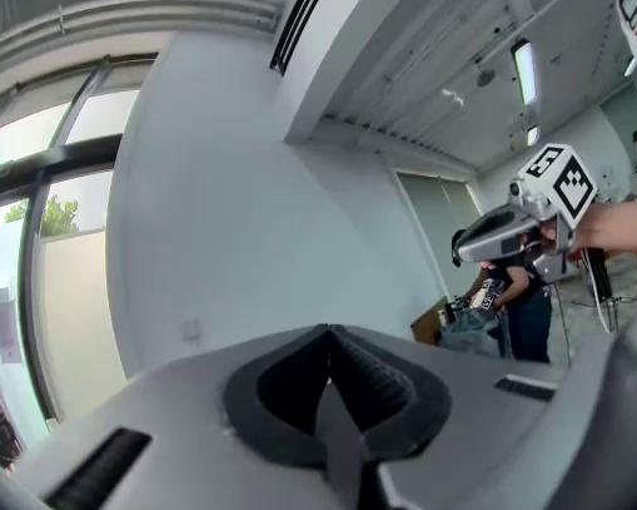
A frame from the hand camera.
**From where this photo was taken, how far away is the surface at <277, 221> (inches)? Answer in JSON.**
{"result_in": 42.5}

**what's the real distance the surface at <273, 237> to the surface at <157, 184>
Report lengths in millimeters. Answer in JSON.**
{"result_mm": 719}

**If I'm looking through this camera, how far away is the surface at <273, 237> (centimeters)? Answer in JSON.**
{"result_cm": 104.4}

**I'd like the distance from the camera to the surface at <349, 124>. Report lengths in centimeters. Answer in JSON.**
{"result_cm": 153.3}

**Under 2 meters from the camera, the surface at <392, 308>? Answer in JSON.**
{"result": true}

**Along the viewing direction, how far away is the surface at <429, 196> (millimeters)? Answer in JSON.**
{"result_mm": 2332}

